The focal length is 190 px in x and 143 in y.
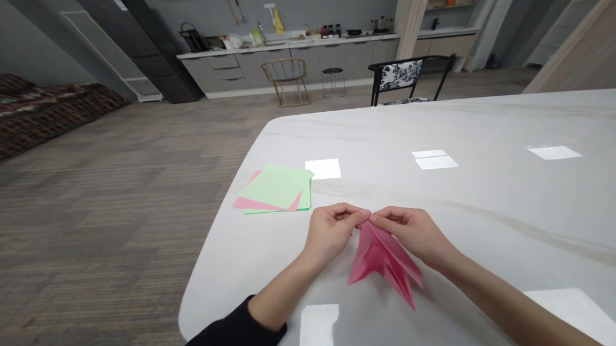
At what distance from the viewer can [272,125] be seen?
72.9cm

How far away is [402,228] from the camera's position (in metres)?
0.25

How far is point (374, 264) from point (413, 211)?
0.414ft

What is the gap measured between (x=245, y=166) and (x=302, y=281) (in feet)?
1.44

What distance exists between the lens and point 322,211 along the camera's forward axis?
28.9 cm

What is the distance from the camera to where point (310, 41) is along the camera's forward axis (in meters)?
2.59

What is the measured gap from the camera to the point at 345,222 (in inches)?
10.39

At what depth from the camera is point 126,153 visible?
2201mm

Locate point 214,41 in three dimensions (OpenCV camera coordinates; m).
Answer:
(-1.428, -2.691, 2.900)

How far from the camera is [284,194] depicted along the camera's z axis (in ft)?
1.51

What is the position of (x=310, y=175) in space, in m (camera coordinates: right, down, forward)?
(0.008, 0.008, 0.497)

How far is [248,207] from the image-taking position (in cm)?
45.0

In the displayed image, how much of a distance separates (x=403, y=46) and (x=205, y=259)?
363.5 centimetres

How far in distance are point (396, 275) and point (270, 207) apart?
28.3 cm

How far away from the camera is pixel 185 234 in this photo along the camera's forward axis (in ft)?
4.03

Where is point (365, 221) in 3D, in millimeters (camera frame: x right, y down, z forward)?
(92, 101, 297)
